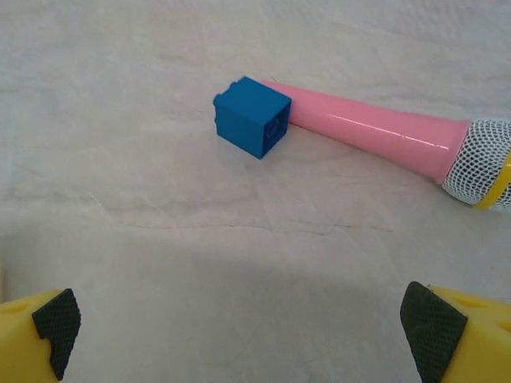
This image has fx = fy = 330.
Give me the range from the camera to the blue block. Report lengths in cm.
~20.2cm
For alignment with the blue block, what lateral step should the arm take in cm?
right: 0.8cm
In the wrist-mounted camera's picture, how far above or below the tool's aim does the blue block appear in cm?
up: 2.1cm
